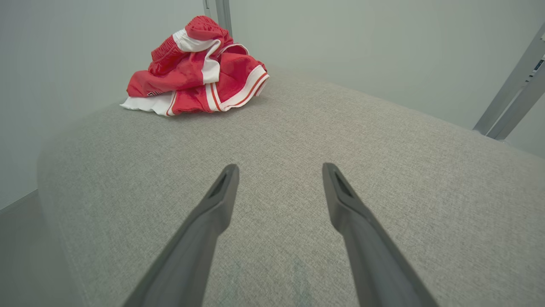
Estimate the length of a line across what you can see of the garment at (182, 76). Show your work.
True size ≈ 13.8 cm
Edge pixels: (154, 50), (220, 111)
Size in pixels = √((220 − 154)² + (111 − 50)²) = 90 px
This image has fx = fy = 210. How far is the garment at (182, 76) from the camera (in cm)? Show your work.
Depth = focal length × true size / size in pixels = 210 × 13.8 / 90 = 32.2 cm
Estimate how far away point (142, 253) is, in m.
0.184
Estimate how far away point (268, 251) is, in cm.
17.3
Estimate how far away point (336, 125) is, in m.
0.294
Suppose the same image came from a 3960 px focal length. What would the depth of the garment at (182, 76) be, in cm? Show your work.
Depth = focal length × true size / size in pixels = 3960 × 13.8 / 90 = 607.2 cm
